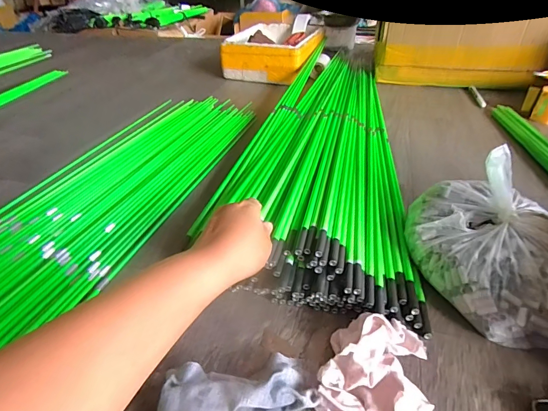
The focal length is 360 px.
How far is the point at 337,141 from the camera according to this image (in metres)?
0.610

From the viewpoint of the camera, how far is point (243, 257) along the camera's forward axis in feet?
0.981

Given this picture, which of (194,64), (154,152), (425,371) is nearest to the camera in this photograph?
(425,371)

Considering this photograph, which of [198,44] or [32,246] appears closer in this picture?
[32,246]

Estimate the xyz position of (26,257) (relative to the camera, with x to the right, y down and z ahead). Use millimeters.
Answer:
(-313, 66, 436)

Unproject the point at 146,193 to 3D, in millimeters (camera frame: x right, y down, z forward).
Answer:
(-203, -19, 558)

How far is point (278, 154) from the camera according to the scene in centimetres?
59.9

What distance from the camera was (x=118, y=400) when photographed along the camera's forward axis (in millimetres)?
209

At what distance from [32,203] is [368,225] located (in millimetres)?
499

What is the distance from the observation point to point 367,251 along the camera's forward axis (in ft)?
1.384

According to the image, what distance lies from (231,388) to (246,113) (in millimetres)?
639

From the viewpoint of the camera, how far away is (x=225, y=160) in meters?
0.649

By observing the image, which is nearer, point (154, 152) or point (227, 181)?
point (227, 181)

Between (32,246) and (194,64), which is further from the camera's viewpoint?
(194,64)

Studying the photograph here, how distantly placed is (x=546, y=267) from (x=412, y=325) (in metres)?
0.134

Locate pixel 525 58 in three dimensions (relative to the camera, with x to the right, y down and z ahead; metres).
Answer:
(0.555, -0.325, 0.830)

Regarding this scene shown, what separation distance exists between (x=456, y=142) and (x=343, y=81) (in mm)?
318

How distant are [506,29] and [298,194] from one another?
2.300 feet

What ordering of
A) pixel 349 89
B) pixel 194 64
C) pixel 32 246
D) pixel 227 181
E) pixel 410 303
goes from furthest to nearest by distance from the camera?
1. pixel 194 64
2. pixel 349 89
3. pixel 227 181
4. pixel 32 246
5. pixel 410 303

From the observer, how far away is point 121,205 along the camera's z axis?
0.527 meters

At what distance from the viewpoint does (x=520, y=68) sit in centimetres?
84.4

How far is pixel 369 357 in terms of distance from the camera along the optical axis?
324 millimetres

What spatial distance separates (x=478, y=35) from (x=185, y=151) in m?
0.712
